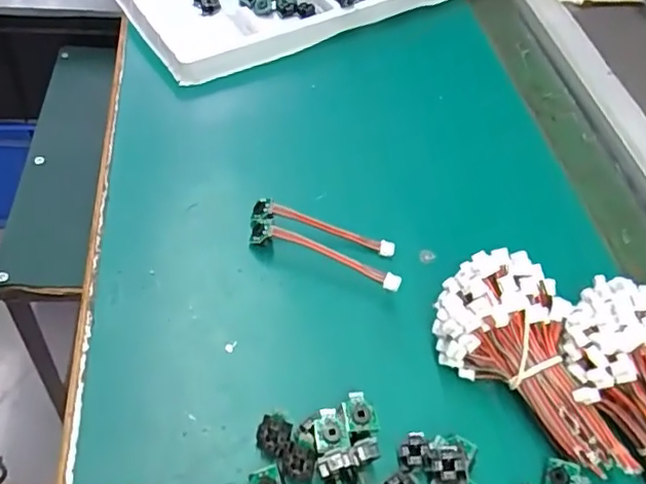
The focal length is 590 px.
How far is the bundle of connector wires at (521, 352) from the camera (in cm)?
27.9
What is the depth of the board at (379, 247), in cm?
34.5
